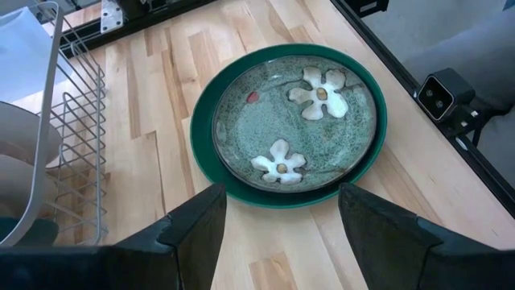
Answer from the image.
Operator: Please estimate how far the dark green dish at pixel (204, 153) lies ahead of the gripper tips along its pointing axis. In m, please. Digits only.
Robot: 0.210
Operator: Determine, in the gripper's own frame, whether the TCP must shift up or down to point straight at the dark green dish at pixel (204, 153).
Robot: down
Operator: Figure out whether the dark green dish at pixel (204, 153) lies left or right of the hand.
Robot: left
